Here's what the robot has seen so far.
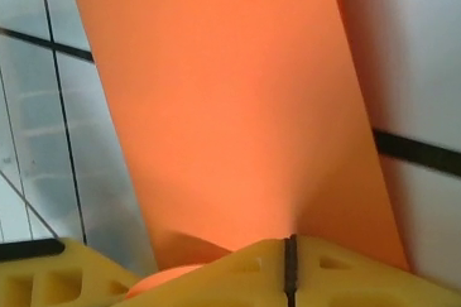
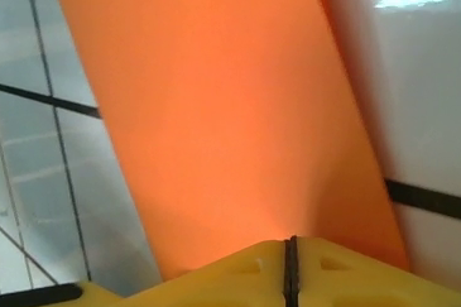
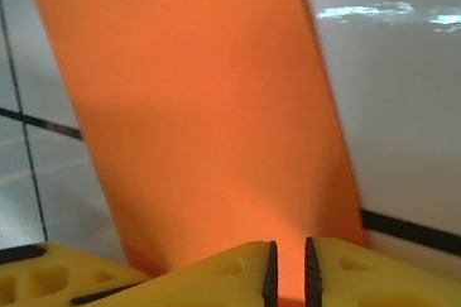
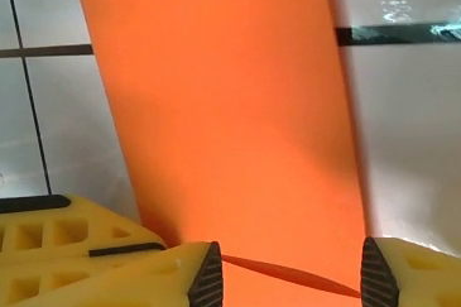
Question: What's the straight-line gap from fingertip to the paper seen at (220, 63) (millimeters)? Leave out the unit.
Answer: 56

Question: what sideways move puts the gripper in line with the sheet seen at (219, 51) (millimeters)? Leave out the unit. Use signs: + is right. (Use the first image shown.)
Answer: -15

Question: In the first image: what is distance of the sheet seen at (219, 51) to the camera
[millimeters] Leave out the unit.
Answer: 102

